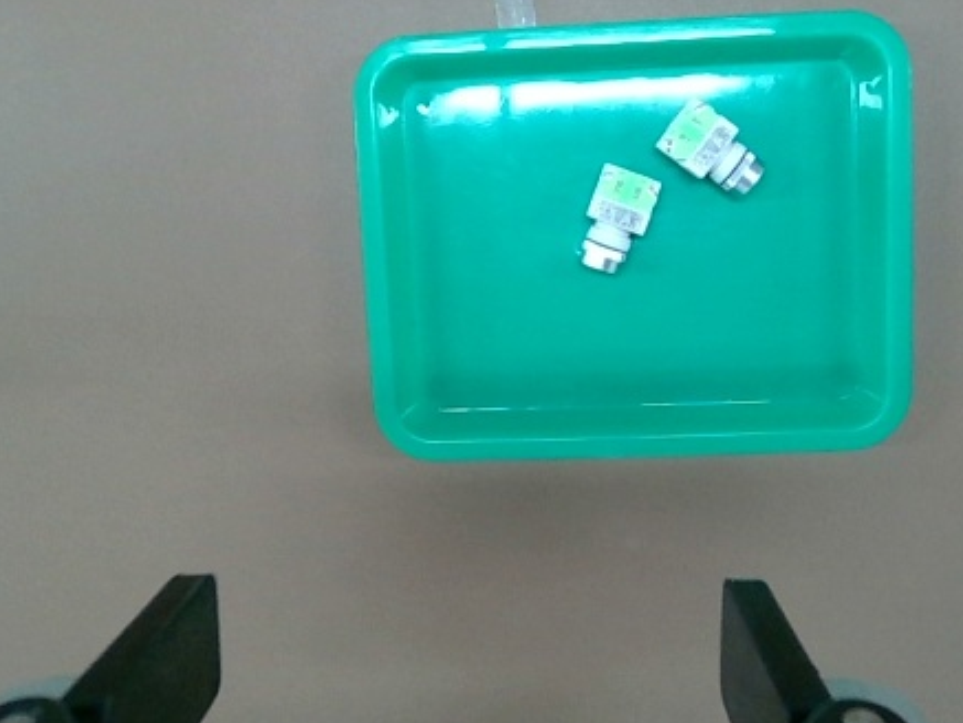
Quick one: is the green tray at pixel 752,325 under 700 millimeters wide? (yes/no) Yes
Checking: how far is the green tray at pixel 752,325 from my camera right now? 21.8 inches
